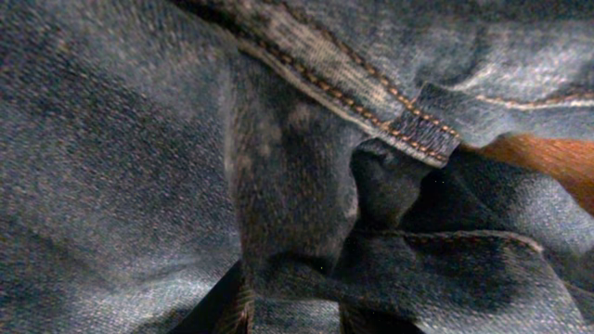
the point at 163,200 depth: 8.6 cm
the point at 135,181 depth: 8.1 cm
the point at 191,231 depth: 9.3 cm
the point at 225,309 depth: 6.5 cm
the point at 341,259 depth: 8.4 cm
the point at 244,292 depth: 7.7 cm
